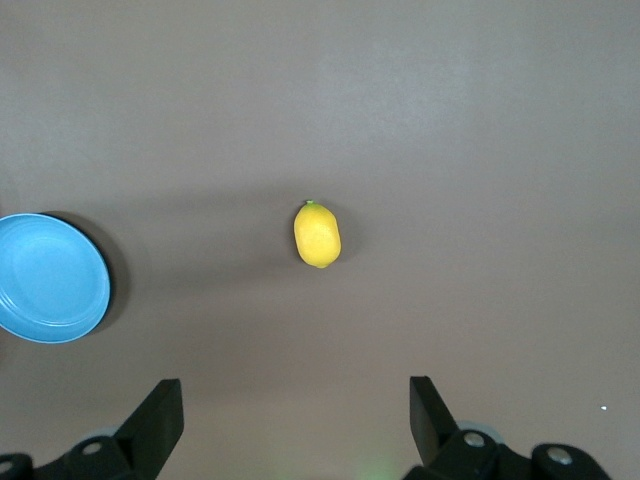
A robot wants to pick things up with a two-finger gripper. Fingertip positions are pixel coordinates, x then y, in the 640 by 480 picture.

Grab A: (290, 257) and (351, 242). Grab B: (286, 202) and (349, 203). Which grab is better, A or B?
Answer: A

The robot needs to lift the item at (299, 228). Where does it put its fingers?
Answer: [[289, 239], [345, 228]]

